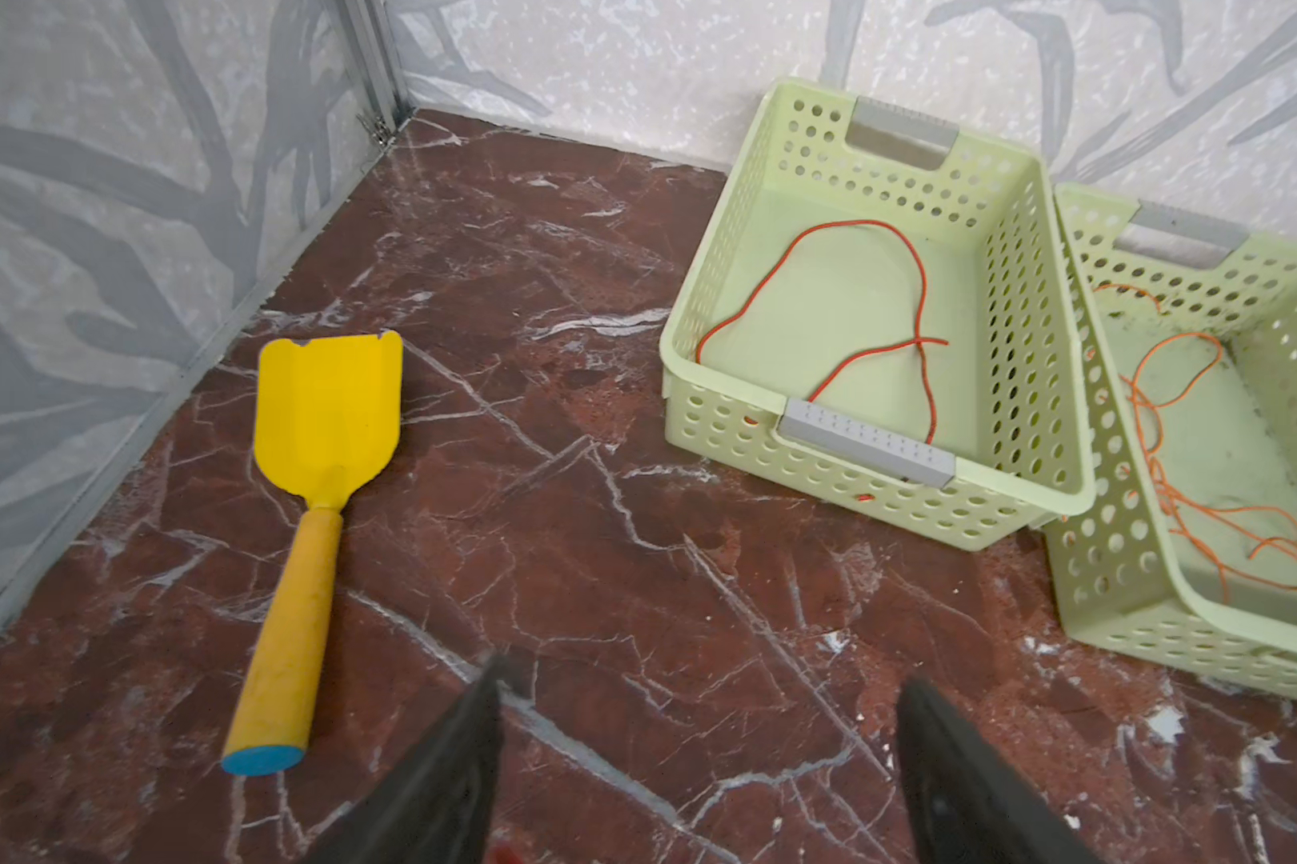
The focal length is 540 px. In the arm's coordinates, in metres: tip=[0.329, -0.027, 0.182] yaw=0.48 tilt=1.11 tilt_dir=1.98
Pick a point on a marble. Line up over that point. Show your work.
Marble: at (714, 619)
Where the gripper would land: (633, 785)
Gap right in the picture ~ 0.037 m
Gap up in the picture ~ 0.066 m
Picture right, in the arm's axes = (cos(yaw), sin(yaw)) = (cos(0.48), sin(0.48)) = (0.887, 0.462)
Picture up, in the arm's axes = (-sin(yaw), cos(yaw)) = (-0.462, 0.887)
Move = gap right * picture right + gap up * picture up = 0.037 * (0.887, 0.462) + 0.066 * (-0.462, 0.887) = (0.002, 0.076) m
Goal = tip + move = (0.329, -0.027) + (0.002, 0.076) = (0.331, 0.049) m
Distance to move = sqrt(0.002**2 + 0.076**2) = 0.076 m
Lined up before moving (within 0.02 m)? 0.076 >= 0.02, so no
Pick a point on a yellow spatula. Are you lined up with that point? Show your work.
Yellow spatula: at (330, 382)
Where the gripper would land: (633, 785)
Gap right in the picture ~ -0.177 m
Gap up in the picture ~ 0.170 m
Picture right, in the arm's axes = (cos(yaw), sin(yaw)) = (cos(0.48), sin(0.48)) = (0.887, 0.462)
Picture up, in the arm's axes = (-sin(yaw), cos(yaw)) = (-0.462, 0.887)
Move = gap right * picture right + gap up * picture up = -0.177 * (0.887, 0.462) + 0.170 * (-0.462, 0.887) = (-0.236, 0.069) m
Goal = tip + move = (0.329, -0.027) + (-0.236, 0.069) = (0.093, 0.042) m
Distance to move = sqrt((-0.236)**2 + 0.069**2) = 0.246 m
Lined up (within 0.02 m)? 0.246 >= 0.02, so no
